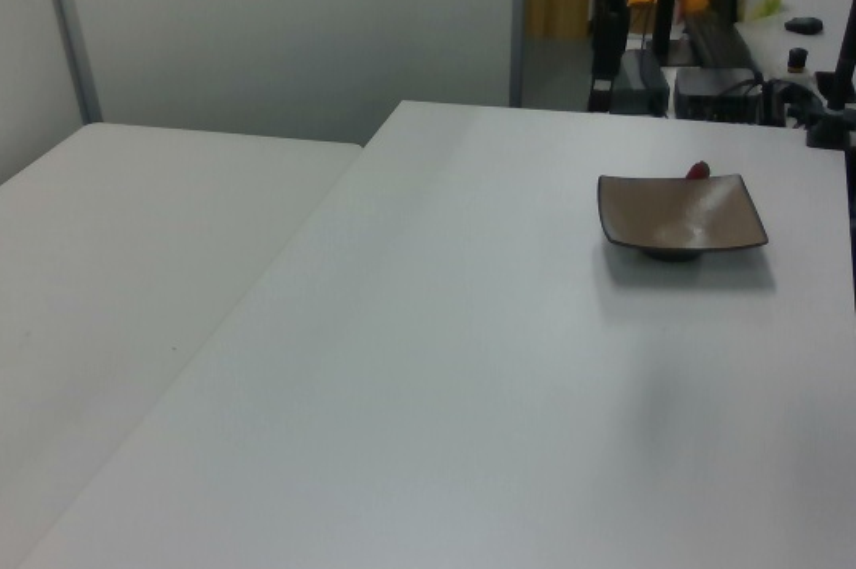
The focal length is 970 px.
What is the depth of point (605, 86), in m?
1.001
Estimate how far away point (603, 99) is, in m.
1.008
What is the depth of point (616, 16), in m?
0.953
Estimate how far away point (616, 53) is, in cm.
96.5
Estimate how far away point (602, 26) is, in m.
0.957
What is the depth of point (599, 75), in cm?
98.2
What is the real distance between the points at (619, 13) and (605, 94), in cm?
7.9
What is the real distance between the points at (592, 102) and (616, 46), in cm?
6.6
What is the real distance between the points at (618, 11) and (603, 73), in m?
0.064
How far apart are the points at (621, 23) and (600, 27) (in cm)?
2.0
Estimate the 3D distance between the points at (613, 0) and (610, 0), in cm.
0.3
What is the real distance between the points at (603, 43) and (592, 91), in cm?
6.0
